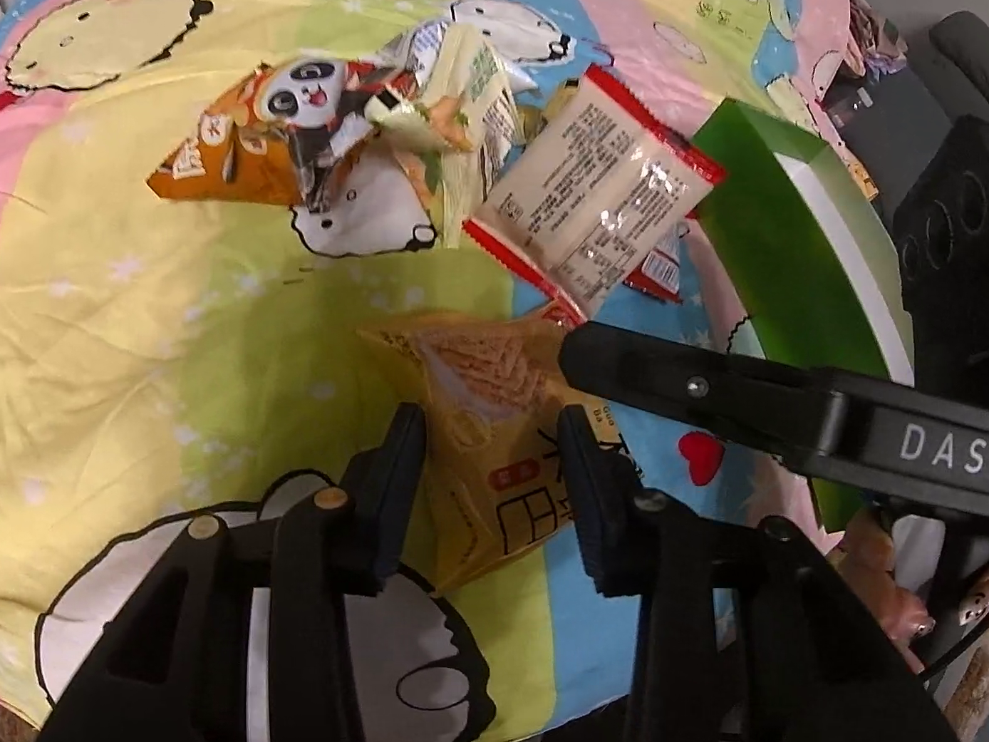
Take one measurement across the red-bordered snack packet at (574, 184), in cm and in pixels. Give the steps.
Physical span ≈ 6.5 cm
Edges: (529, 146), (651, 249)
Apparent span = sqrt((651 - 529)^2 + (249 - 146)^2) = 160 px
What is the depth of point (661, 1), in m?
0.474
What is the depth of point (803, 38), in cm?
52.6
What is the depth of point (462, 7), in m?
0.273
